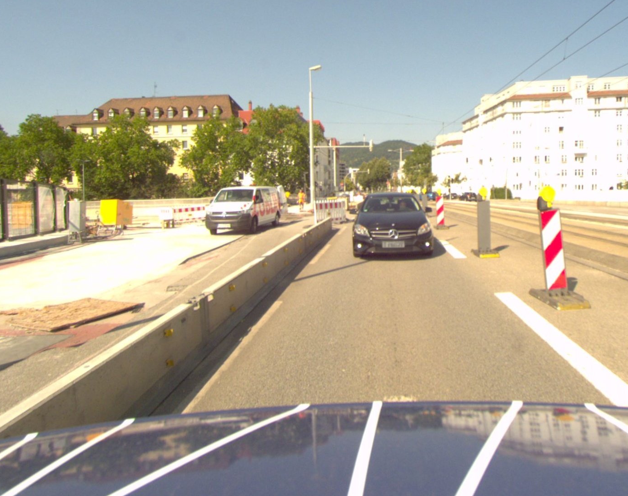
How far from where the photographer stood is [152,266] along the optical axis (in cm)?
1097

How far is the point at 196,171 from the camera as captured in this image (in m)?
74.6

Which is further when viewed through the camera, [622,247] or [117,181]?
[117,181]

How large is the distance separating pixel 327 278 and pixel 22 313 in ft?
15.6

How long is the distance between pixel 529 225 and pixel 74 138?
88.4m

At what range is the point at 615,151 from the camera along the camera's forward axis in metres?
69.2

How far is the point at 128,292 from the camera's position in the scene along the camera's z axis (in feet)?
27.7

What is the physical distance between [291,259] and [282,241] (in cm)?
564

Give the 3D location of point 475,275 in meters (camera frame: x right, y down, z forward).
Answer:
(3.00, 0.51, 7.33)

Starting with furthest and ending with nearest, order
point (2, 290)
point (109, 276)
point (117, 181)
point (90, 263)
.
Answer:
point (117, 181) → point (90, 263) → point (109, 276) → point (2, 290)

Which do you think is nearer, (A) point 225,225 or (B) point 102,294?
(B) point 102,294

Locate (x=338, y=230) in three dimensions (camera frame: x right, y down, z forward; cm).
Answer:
(110, -72, 1679)

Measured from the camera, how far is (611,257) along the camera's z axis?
7319 mm

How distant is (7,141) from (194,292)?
282ft

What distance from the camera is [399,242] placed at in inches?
340

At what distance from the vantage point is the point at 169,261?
11687mm

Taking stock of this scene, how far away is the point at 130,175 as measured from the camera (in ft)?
235

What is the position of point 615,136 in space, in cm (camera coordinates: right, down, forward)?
(5733, -2076, 6885)

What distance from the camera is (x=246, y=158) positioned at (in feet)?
223

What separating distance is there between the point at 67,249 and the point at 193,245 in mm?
3818

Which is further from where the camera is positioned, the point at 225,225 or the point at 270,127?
the point at 270,127

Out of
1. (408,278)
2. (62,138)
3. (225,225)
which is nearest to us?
(408,278)

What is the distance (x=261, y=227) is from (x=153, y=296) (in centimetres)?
1057
